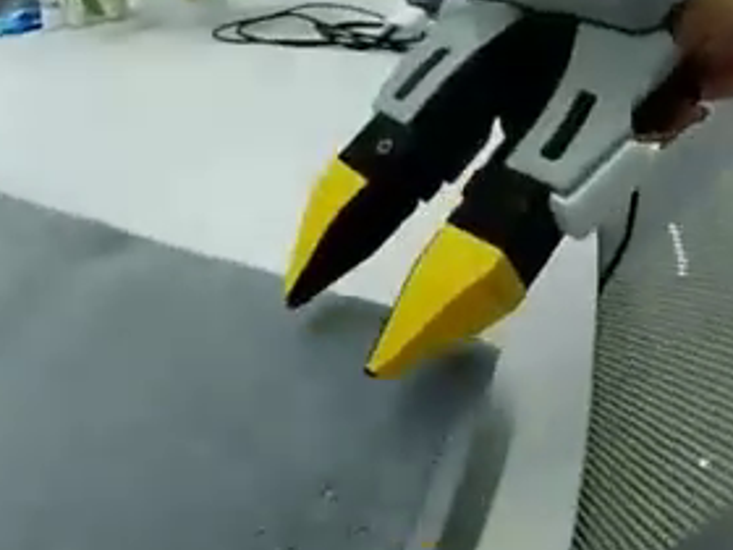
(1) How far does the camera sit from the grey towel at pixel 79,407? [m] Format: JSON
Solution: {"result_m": 0.161}
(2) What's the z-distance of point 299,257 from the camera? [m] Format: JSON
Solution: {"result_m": 0.180}
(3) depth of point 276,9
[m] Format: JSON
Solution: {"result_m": 0.837}
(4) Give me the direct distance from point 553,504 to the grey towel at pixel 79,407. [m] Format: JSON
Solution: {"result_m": 0.165}
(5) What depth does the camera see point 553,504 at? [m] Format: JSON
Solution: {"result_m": 0.174}
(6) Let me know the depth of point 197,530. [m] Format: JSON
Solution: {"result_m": 0.133}
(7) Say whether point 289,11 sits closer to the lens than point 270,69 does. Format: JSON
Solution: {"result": false}
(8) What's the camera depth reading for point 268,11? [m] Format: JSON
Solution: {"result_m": 0.819}
